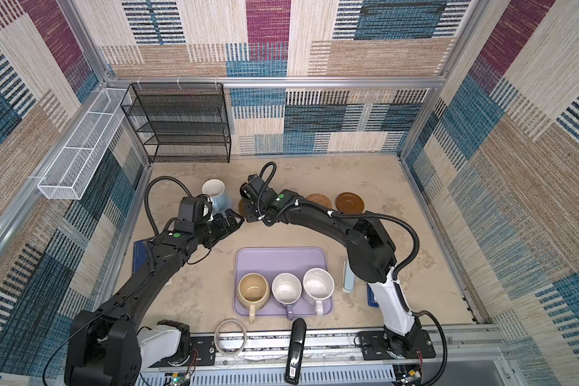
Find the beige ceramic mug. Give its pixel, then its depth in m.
(254, 289), 0.850 m
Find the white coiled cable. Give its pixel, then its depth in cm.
(225, 320), 77.7 cm
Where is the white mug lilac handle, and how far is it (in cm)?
(289, 309), 76.0 cm
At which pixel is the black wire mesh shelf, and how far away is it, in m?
(175, 122), 1.119 m
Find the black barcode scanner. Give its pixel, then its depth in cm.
(297, 331), 73.0 cm
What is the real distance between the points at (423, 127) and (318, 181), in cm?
48.6
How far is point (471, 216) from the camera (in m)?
0.869
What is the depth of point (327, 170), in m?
1.193
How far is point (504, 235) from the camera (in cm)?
74.3
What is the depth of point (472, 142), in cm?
85.4
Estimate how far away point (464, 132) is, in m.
0.882
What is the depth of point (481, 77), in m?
0.806
